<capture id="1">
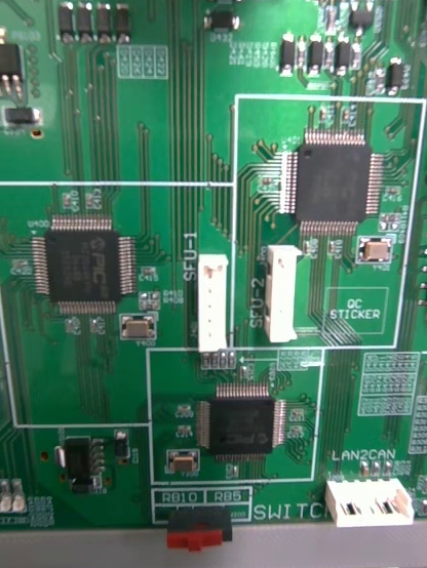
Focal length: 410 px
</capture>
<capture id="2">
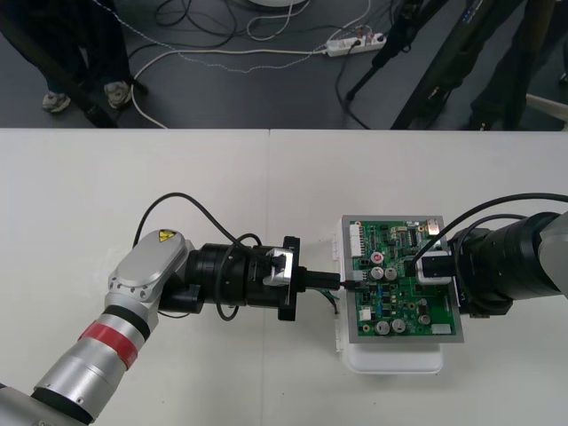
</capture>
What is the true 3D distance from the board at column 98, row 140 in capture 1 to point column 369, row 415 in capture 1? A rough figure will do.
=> 6 centimetres.
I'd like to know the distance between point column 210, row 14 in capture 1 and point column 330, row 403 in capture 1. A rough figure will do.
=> 6 centimetres.
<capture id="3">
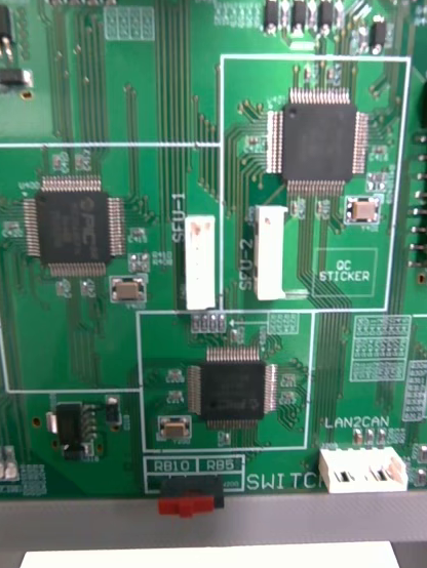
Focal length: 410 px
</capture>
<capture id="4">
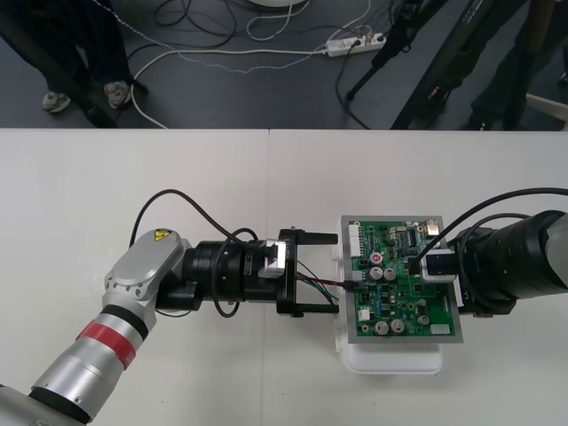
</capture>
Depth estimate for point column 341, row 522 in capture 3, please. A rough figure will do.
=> 7 centimetres.
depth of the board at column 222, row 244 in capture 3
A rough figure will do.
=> 6 centimetres.
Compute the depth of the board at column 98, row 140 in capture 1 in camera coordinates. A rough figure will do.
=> 5 centimetres.
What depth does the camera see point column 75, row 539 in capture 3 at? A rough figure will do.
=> 7 centimetres.
